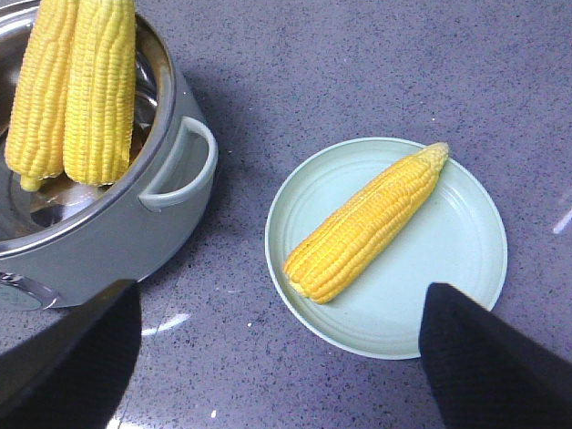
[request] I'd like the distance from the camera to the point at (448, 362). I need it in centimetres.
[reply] Around 10.6 centimetres.
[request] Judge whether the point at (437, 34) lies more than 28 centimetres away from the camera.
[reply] Yes.
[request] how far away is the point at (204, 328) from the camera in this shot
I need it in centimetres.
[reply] Around 38.8 centimetres.
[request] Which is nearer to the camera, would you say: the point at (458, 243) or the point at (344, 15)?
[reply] The point at (458, 243).
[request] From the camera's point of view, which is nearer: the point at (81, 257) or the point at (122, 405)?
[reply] The point at (81, 257).
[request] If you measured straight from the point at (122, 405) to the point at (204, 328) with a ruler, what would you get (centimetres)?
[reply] Around 8.5 centimetres.
